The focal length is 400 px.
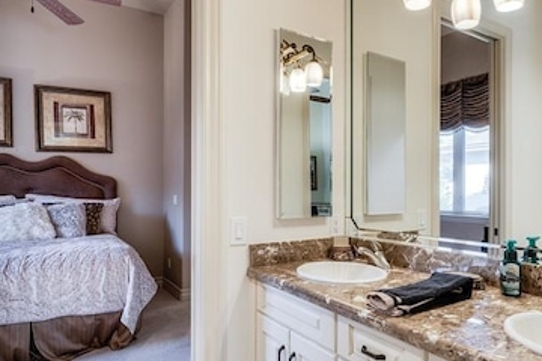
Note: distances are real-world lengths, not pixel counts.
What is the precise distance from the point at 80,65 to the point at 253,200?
12.6 ft

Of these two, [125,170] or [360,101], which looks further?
[125,170]

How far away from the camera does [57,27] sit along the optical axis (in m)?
4.77

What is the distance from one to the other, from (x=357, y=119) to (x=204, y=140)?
0.85 m

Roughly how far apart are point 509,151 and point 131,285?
9.27ft

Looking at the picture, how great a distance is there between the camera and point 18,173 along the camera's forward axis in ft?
15.0

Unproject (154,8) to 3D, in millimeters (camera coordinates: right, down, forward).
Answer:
(-1341, -2050, 5077)

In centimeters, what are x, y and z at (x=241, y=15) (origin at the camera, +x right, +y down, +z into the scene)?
(-12, -74, 185)

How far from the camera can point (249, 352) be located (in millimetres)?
1835

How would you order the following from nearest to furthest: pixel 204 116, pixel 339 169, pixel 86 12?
pixel 204 116
pixel 339 169
pixel 86 12

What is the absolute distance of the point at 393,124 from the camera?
2.01 meters

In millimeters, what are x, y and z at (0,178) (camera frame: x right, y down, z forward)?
(-2665, -14, 4469)

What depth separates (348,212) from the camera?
212cm

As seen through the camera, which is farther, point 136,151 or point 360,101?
point 136,151

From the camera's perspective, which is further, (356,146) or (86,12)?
(86,12)

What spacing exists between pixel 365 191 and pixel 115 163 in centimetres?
368

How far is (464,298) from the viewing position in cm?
122

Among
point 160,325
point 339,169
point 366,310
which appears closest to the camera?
point 366,310

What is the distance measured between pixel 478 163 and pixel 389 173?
494 mm

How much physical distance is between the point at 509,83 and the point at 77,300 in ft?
10.2

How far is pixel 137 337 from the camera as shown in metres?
3.48

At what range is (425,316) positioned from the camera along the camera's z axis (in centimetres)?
108

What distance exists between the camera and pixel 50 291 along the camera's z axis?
9.95 feet
